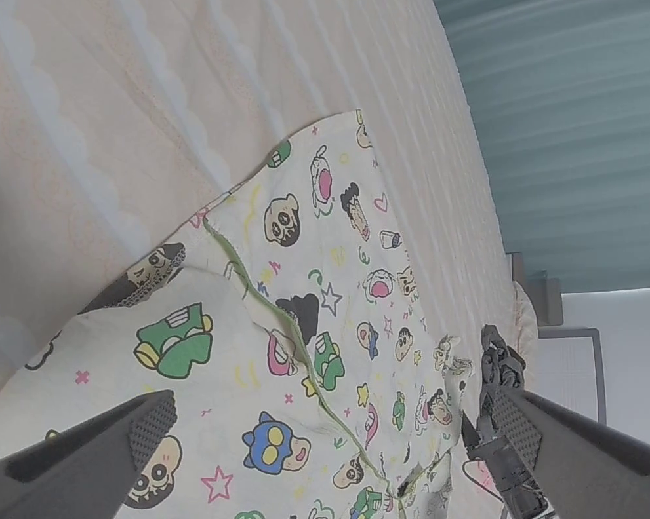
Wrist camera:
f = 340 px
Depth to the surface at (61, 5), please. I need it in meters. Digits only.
0.123

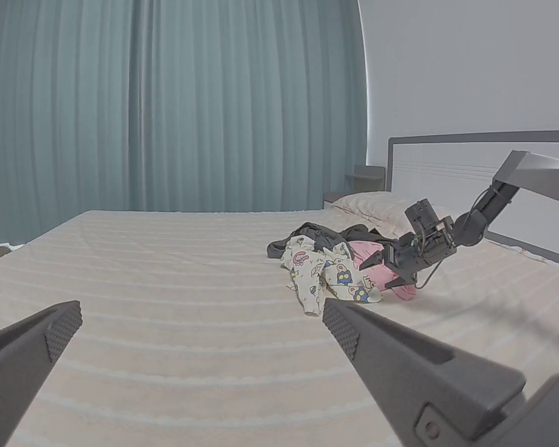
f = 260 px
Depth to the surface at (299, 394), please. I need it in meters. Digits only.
0.374

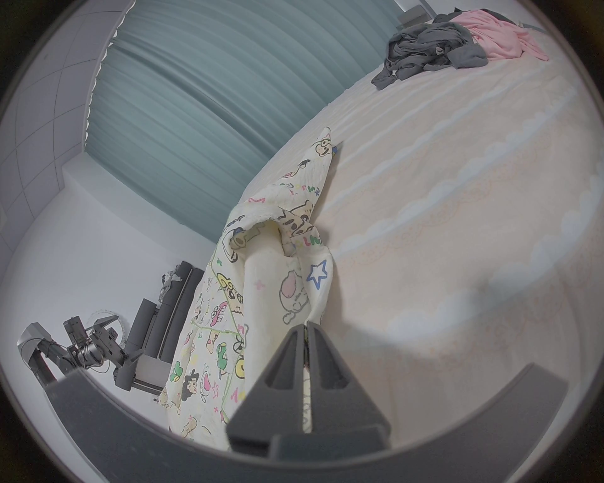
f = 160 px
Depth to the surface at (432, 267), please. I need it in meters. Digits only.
0.076

